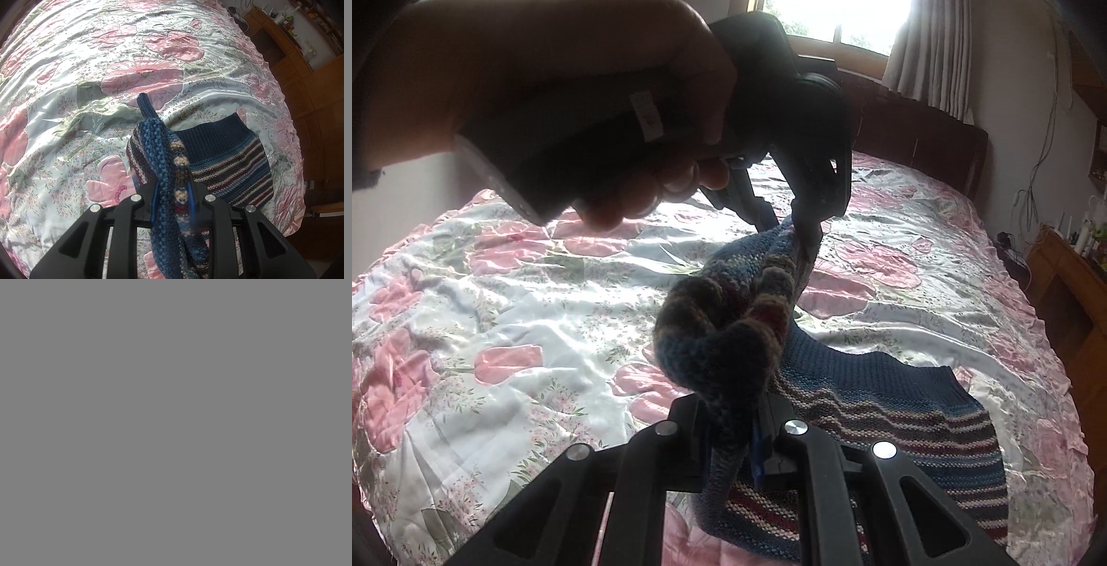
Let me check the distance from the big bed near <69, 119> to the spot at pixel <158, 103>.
From the big bed near <69, 119> to the spot at pixel <158, 103> it is 21.5 cm.
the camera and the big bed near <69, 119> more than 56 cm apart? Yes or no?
no
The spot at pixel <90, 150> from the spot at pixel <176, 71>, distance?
The spot at pixel <90, 150> and the spot at pixel <176, 71> sit about 29.9 cm from each other.
